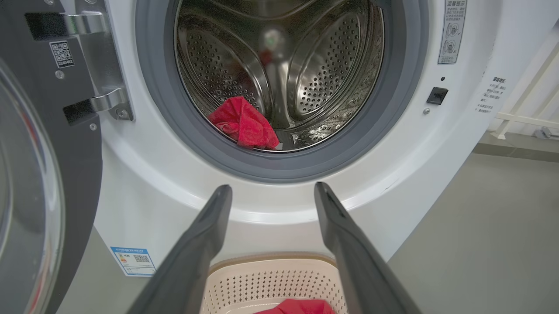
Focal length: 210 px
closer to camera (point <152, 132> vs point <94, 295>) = point <152, 132>
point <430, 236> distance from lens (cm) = 65
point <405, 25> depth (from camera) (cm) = 23
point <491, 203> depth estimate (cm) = 83
